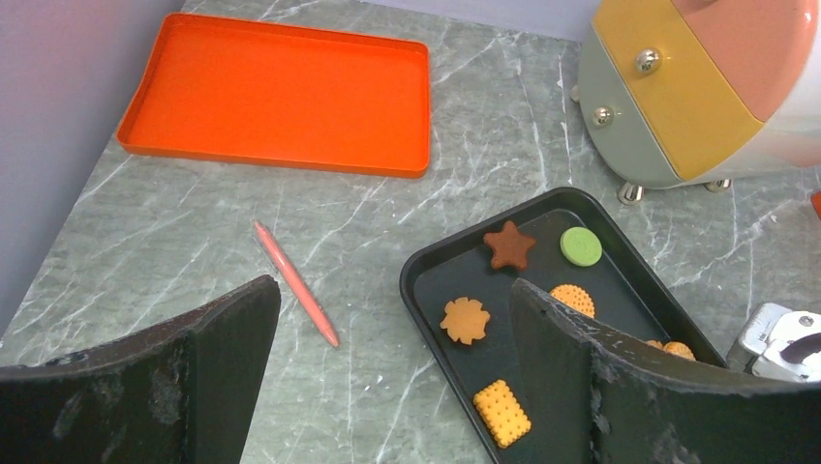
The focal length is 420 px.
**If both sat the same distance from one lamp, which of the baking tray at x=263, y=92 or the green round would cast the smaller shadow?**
The green round.

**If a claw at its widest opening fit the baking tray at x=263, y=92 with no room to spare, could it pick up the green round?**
Yes.

